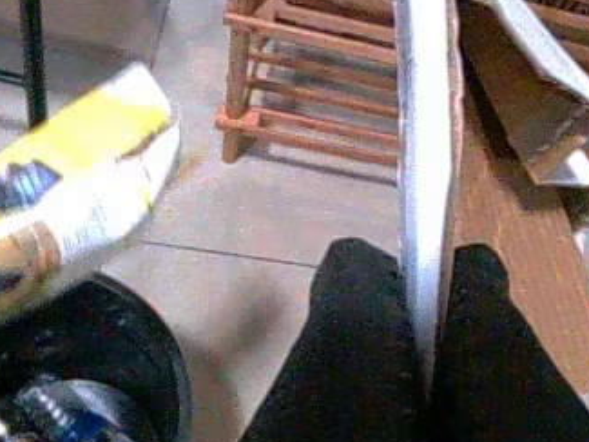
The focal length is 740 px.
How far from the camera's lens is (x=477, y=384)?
0.220 ft

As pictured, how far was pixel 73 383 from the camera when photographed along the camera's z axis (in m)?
0.76

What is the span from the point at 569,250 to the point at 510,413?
0.10 m

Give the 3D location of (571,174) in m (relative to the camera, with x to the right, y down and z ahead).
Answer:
(0.059, -0.010, 0.153)

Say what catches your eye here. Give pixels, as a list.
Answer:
- bin (164,403)

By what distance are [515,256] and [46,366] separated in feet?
2.23

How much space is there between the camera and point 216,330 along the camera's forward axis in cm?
84.1

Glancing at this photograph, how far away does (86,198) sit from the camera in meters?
0.38

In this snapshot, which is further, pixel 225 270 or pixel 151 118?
pixel 225 270

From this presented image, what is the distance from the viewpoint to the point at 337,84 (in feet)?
3.20

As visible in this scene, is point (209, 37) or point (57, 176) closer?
point (57, 176)

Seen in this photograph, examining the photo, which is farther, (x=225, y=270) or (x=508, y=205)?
(x=225, y=270)

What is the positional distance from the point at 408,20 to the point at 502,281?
0.03 m

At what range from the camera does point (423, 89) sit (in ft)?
0.26

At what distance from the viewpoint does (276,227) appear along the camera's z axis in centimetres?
90.4

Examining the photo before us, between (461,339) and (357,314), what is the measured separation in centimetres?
1.1

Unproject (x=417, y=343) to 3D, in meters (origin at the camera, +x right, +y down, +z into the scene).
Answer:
(0.013, 0.013, 0.075)

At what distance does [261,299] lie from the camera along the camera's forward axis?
863mm
